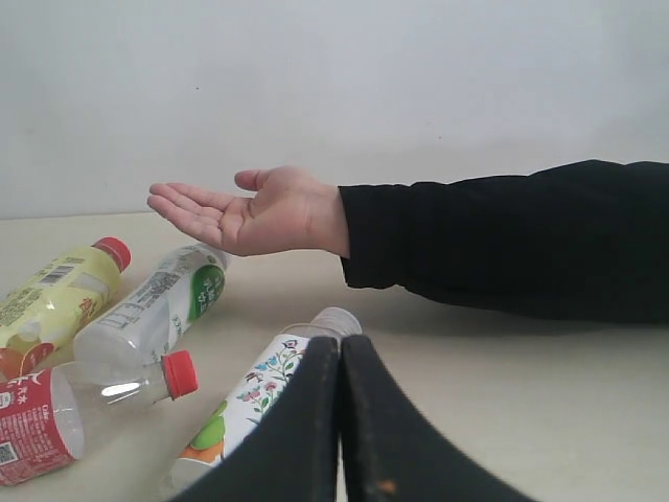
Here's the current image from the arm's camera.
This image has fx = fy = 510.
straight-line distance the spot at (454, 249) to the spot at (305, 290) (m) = 0.21
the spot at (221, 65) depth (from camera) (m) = 0.64
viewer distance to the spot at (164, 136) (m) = 0.69
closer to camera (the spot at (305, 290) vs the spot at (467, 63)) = spot at (305, 290)
